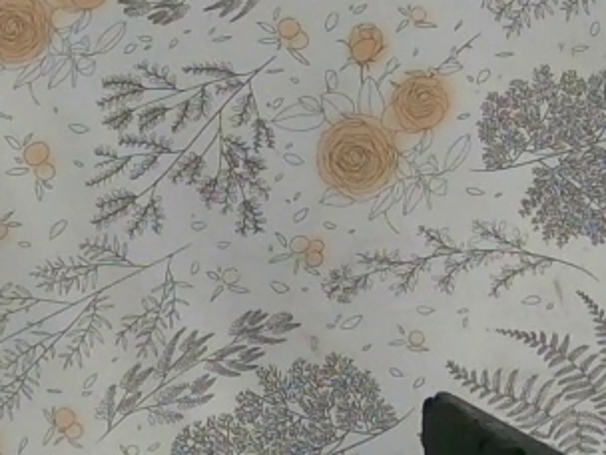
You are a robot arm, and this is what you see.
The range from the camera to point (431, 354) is 15 inches.
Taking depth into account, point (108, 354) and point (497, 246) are 8 inches apart.
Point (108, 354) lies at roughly 14 inches from the camera.
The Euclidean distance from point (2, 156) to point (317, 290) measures 7 inches.
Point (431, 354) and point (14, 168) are 9 inches apart.
